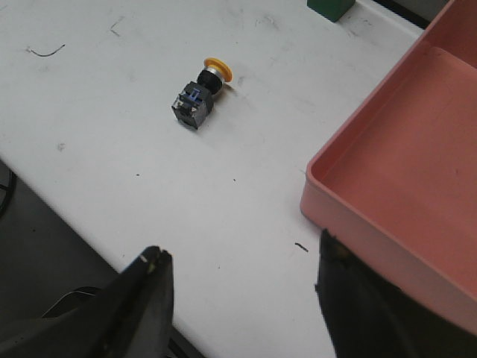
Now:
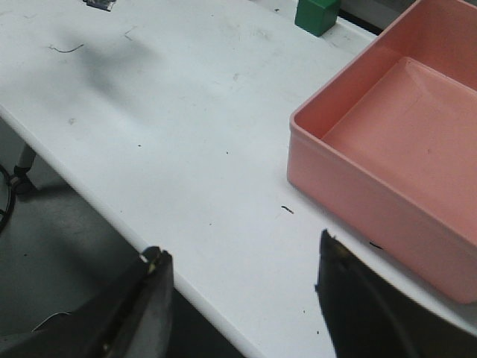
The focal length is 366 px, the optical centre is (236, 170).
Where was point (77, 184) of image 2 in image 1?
[74, 226]
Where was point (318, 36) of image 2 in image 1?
[334, 21]
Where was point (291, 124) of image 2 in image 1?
[307, 175]
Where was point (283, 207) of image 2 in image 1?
[297, 244]
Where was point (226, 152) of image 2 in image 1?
[234, 179]
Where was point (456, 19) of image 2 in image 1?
out of view
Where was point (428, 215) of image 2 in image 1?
[462, 294]
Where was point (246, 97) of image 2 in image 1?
[253, 107]
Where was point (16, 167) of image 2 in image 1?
hidden
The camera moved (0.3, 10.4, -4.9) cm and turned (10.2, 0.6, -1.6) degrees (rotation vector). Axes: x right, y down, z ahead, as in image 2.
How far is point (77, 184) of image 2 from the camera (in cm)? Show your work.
Same point in image 1: (74, 226)
Lens distortion: small
Without the rotation = (74, 226) rotated by (-10.2, -0.6, 1.6) degrees = (60, 291)
Shift in y = 291 - 184 = 107 px
Pixels from centre = 291 - 170 = 121 px
Depth = (focal length * move down - pixels from centre * move ahead) / shift = (366 * 10.4 - 121 * (-4.9)) / 107 = (3806.4 - (-592.9)) / 107 = 4399.3 / 107 = 41.1 cm
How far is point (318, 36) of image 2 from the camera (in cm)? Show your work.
Same point in image 1: (334, 21)
Lens distortion: small
Without the rotation = (334, 21) rotated by (-10.2, -0.6, 1.6) degrees = (328, 95)
Shift in y = 95 - 36 = 59 px
Pixels from centre = 95 - 170 = -75 px
Depth = (focal length * move down - pixels from centre * move ahead) / shift = (366 * 10.4 - (-75) * (-4.9)) / 59 = (3806.4 - 367.5) / 59 = 3438.9 / 59 = 58.3 cm
